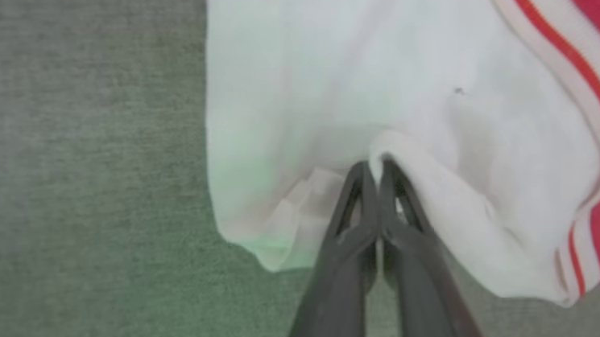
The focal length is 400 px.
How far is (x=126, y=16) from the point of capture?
12.4 cm

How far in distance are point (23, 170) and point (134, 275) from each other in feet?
0.15

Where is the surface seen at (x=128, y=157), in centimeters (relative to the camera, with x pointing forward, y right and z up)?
(13.2, -5.1, 0.4)

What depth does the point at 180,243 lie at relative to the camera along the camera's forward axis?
0.14m

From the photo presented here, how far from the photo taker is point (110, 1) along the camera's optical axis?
12.3 cm

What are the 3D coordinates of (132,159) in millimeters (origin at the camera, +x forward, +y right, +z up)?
(133, -50, 3)

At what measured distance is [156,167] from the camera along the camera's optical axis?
0.437ft

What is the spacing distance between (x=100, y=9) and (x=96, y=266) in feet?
0.26

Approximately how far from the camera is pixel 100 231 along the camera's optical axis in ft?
0.45

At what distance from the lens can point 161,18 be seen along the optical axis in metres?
0.12

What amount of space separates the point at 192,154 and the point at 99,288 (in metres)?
0.05

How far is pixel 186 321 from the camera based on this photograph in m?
0.14

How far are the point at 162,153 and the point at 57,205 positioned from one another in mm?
34

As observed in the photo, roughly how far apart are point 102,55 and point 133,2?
0.02m

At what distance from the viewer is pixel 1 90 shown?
127 mm

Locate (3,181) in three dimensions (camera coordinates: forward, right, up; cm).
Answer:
(13.3, -8.6, -0.3)

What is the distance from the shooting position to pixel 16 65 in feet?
0.41
